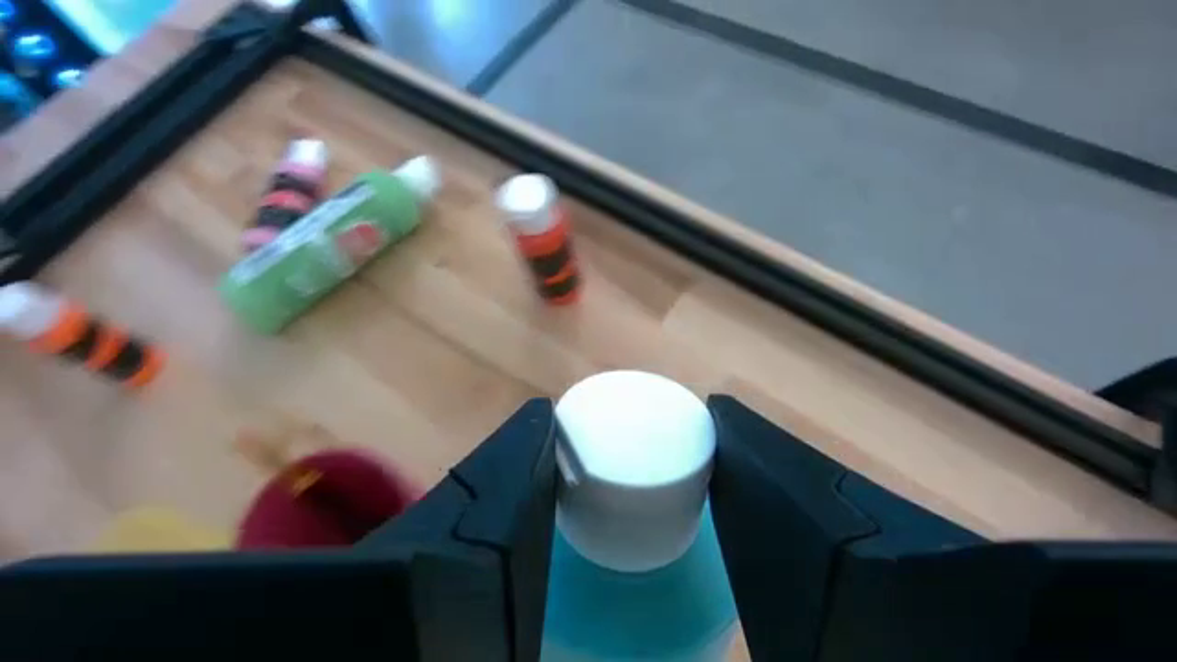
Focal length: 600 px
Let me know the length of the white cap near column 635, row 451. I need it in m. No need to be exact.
Maybe 0.03 metres.
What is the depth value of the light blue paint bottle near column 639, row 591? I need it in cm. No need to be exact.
10 centimetres from the camera.
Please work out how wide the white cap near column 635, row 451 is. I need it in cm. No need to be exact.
It measures about 2 centimetres.
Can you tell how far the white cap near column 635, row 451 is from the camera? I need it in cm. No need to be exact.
Maybe 9 centimetres.
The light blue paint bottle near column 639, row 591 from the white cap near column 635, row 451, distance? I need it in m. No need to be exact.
It's about 0.03 metres.
